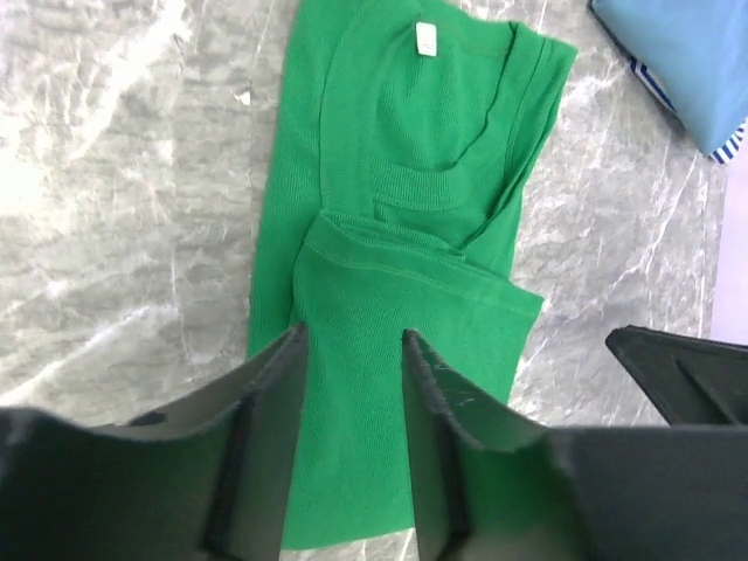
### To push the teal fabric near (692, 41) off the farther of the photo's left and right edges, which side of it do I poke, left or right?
right

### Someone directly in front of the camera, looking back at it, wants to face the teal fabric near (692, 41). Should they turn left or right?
left

